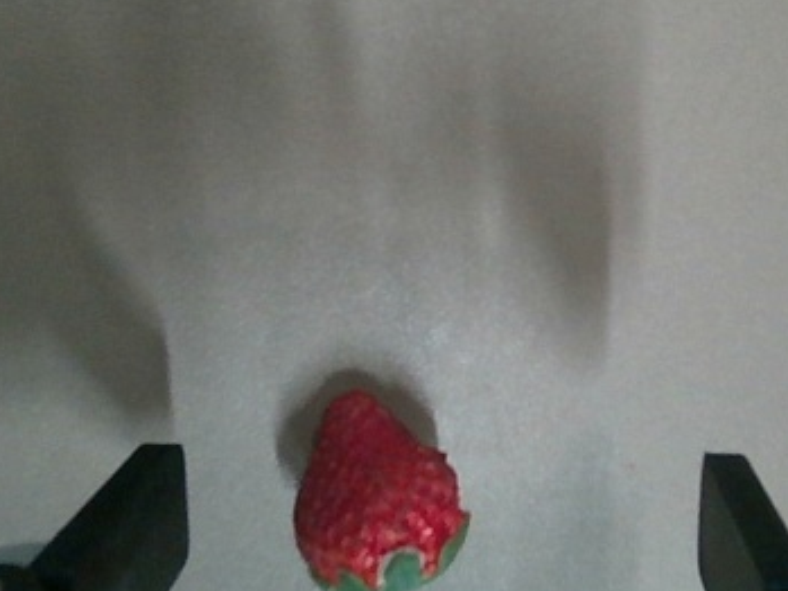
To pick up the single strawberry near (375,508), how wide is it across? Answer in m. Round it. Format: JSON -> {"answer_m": 0.03}
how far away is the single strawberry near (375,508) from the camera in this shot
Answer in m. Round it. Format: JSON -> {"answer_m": 0.15}
